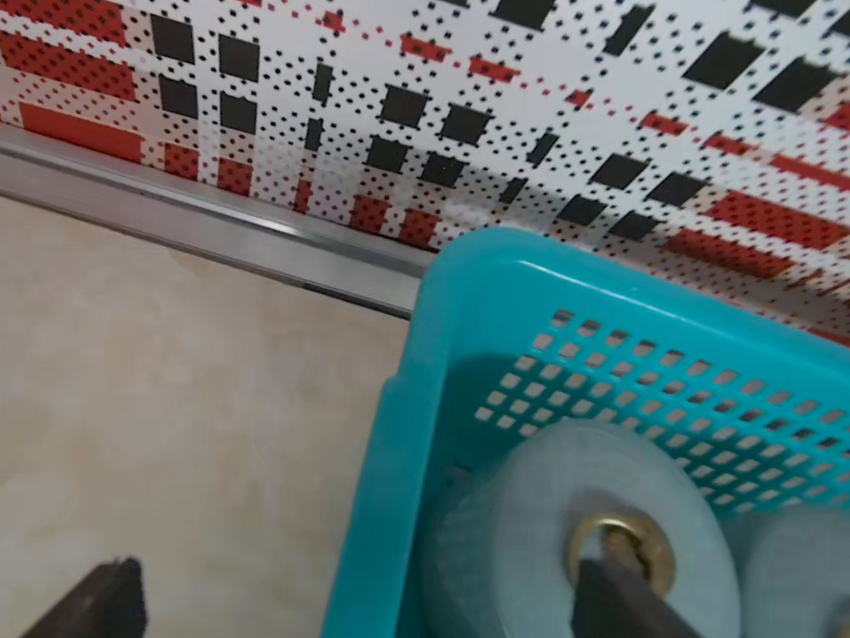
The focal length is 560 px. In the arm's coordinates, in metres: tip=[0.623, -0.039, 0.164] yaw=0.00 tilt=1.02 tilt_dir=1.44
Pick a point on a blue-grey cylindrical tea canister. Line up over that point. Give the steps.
Blue-grey cylindrical tea canister: pixel (507, 559)
Going straight down, the gripper lands at: (275, 614)
Error right in the image ≈ 0.055 m
Error up in the image ≈ 0.011 m
Image right, in the arm's axes = (cos(yaw), sin(yaw)) = (cos(0.00), sin(0.00)) = (1.000, 0.000)
Image up, in the arm's axes = (-sin(yaw), cos(yaw)) = (0.000, 1.000)
Move = error right × image right + error up × image up = 0.055 × (1.000, 0.000) + 0.011 × (0.000, 1.000) = (0.055, 0.011) m
Goal = tip + move = (0.623, -0.039) + (0.055, 0.011) = (0.678, -0.028) m
Length of the move = √(0.055² + 0.011²) = 0.056 m
Lined up before moving (within 0.02 m)? 0.056 ≥ 0.02, so no
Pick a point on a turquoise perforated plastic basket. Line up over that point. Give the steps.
Turquoise perforated plastic basket: pixel (499, 281)
Going straight down, the gripper lands at: (275, 614)
Error right in the image ≈ 0.060 m
Error up in the image ≈ 0.089 m
Image right, in the arm's axes = (cos(yaw), sin(yaw)) = (cos(0.00), sin(0.00)) = (1.000, 0.000)
Image up, in the arm's axes = (-sin(yaw), cos(yaw)) = (0.000, 1.000)
Move = error right × image right + error up × image up = 0.060 × (1.000, 0.000) + 0.089 × (0.000, 1.000) = (0.060, 0.089) m
Goal = tip + move = (0.623, -0.039) + (0.060, 0.089) = (0.683, 0.050) m
Length of the move = √(0.060² + 0.089²) = 0.107 m
Lined up before moving (within 0.02 m)? 0.107 ≥ 0.02, so no
